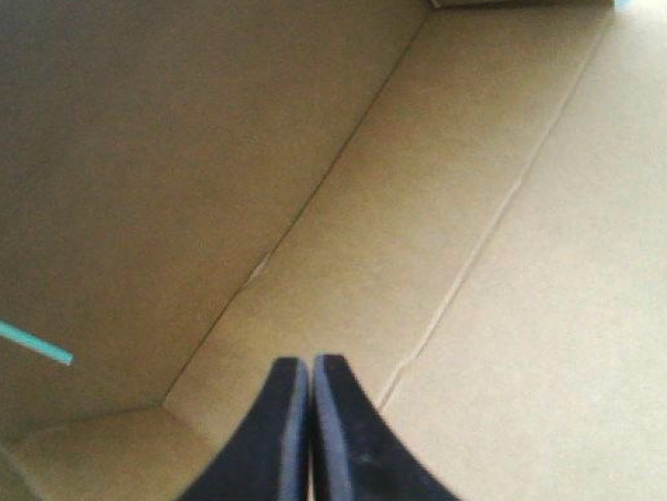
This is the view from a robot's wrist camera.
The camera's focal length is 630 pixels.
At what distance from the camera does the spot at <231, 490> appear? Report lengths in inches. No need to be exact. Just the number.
3
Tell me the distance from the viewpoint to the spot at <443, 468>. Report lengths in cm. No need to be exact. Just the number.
29
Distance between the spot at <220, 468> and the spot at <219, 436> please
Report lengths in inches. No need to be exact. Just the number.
11
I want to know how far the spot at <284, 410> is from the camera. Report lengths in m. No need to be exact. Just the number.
0.09
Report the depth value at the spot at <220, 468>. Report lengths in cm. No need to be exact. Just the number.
8
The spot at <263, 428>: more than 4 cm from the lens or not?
yes
